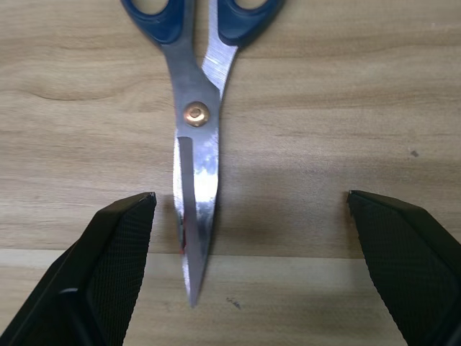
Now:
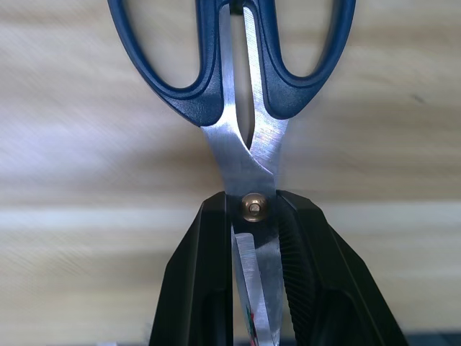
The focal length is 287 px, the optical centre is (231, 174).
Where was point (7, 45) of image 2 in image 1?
[69, 114]
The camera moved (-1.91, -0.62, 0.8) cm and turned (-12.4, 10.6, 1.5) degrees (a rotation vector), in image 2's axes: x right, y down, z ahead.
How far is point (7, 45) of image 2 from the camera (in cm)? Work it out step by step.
Match in image 1: (69, 114)
Lens distortion: small
With the camera's turn undone = (69, 114) rotated by (12.4, -10.6, -1.5) degrees = (-31, 37)
Disparity in x = -31 - 7 = -38 px
Pixels from centre = -31 - 231 = -262 px
Depth = (focal length * move right - pixels from centre * move ahead) / disparity = (287 * (-1.91) - (-262) * 0.8) / (-38) = (-548.17 - (-209.6)) / (-38) = -338.57 / (-38) = 8.9 cm
